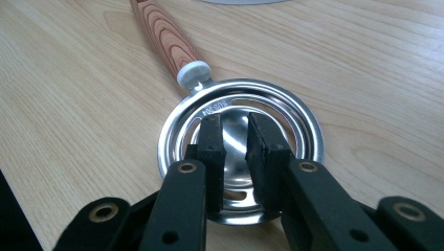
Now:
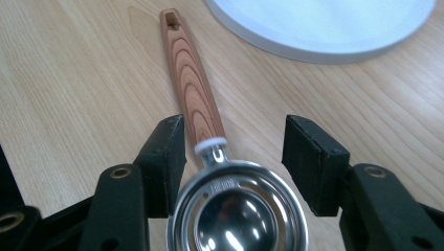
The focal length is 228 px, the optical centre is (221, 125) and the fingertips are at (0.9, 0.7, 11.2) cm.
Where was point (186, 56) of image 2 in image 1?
[157, 14]
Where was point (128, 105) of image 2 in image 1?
[113, 83]
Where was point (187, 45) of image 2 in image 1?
[157, 7]
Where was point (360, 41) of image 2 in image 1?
out of view
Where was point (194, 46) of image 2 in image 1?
[165, 9]
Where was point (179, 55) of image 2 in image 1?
[150, 15]
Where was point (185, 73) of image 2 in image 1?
[158, 24]
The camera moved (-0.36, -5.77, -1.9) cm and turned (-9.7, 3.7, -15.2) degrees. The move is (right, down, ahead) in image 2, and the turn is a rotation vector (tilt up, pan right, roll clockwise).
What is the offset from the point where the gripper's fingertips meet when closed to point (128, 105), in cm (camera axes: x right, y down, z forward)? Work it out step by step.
Same point in image 1: (113, 83)
Lens distortion: small
With the camera's turn undone = (113, 83) rotated by (9.7, -3.7, 15.2) degrees = (109, 8)
Disparity in y = 8 - 105 = -97 px
Pixels from centre = 8 - 125 = -117 px
Depth = (focal length × move down - pixels from centre × move ahead) / disparity = (228 × (-5.77) - (-117) × (-1.9)) / (-97) = (-1315.56 - 222.3) / (-97) = -1537.86 / (-97) = 15.9 cm
Right of the camera = (x - centre x) × depth / focal length = (128 - 221) × 15.9 / 228 = -6.5 cm
Down from the camera = (y - centre y) × depth / focal length = (105 - 125) × 15.9 / 228 = -1.4 cm
Offset = (right, down, depth) - fingertips = (-6.5, -1.4, 15.9) - (0.9, 0.7, 11.2) = (-7.4, -2.1, 4.7) cm
Between the fingers? no
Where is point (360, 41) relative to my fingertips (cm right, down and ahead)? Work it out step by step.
Same point in image 1: out of view, so can't triangulate
Depth ≈ 16.9 cm
Right of the camera = (x - centre x) × depth / focal length = (360 - 221) × 16.9 / 228 = 10.3 cm
Down from the camera = (y - centre y) × depth / focal length = (41 - 125) × 16.9 / 228 = -6.2 cm
Offset = (right, down, depth) - fingertips = (10.3, -6.2, 16.9) - (0.9, 0.7, 11.2) = (9.4, -6.9, 5.7) cm
Between the fingers? no
